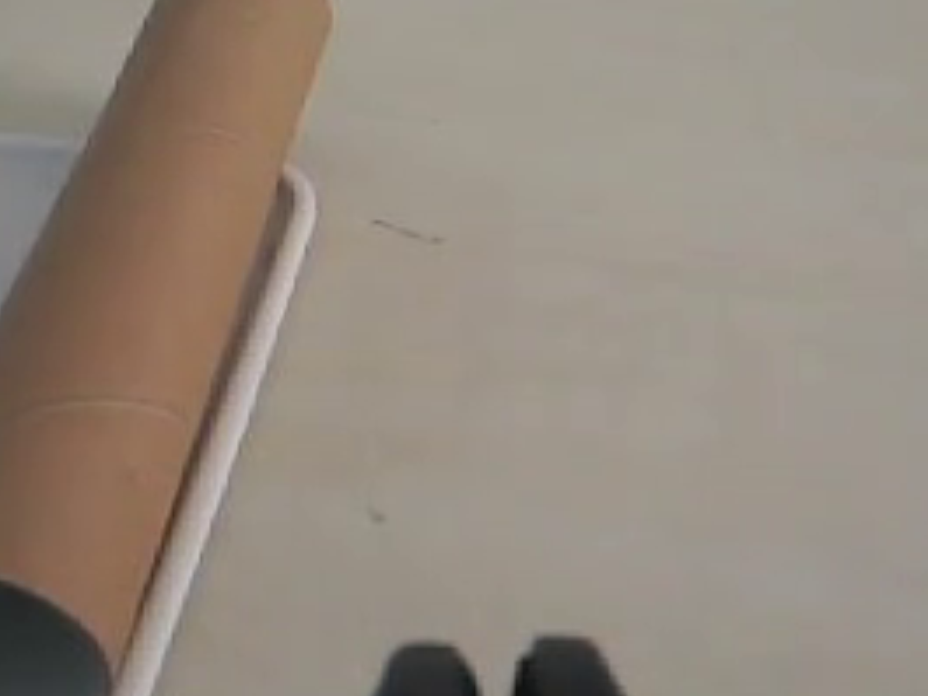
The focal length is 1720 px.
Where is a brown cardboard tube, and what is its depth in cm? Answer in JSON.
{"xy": [29, 480], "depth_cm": 32.9}
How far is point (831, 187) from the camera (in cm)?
50.7
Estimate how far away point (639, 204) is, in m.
0.498
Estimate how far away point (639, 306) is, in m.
0.458
